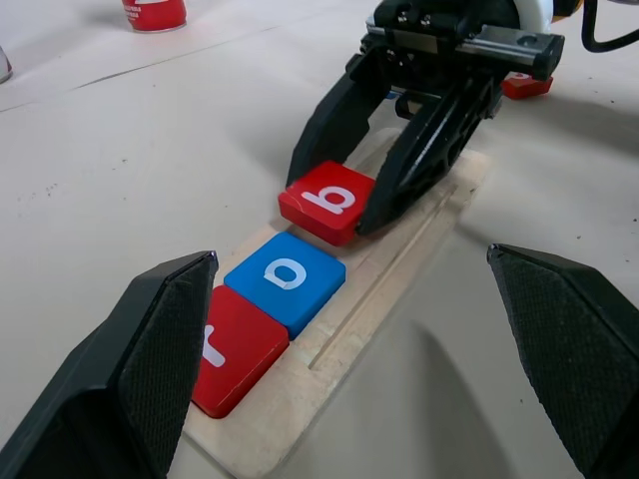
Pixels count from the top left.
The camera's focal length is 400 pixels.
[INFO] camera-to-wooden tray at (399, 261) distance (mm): 151
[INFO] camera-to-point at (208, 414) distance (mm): 107
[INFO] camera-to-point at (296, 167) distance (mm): 166
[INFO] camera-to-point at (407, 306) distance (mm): 139
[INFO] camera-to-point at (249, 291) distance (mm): 133
